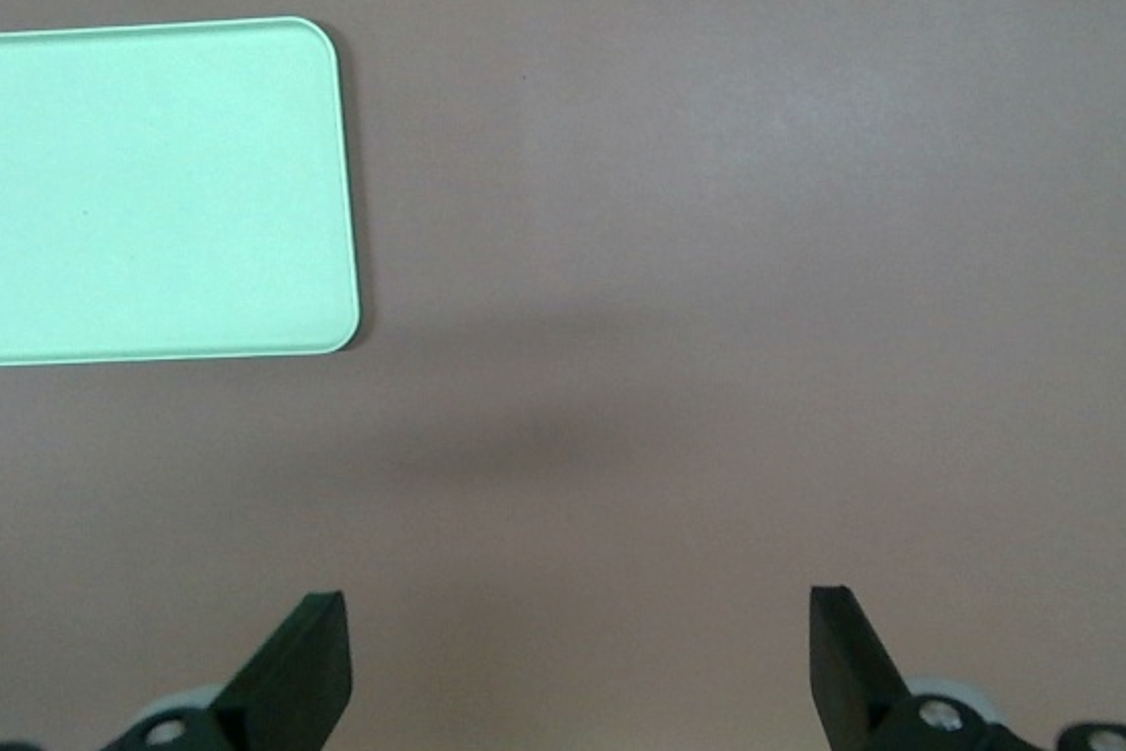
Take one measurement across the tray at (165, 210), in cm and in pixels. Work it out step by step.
Physical size ≈ 26.7 cm
Edge pixels: (154, 27), (169, 358)
Size in pixels = √((169 − 154)² + (358 − 27)²) = 331 px
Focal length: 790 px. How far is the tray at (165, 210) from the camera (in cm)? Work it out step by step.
Depth = focal length × physical size / size in pixels = 790 × 26.7 / 331 = 63.7 cm
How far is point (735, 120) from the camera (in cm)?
60.8
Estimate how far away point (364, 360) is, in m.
0.651
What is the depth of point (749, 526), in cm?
65.6
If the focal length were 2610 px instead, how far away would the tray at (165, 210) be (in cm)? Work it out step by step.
Depth = focal length × physical size / size in pixels = 2610 × 26.7 / 331 = 210.5 cm
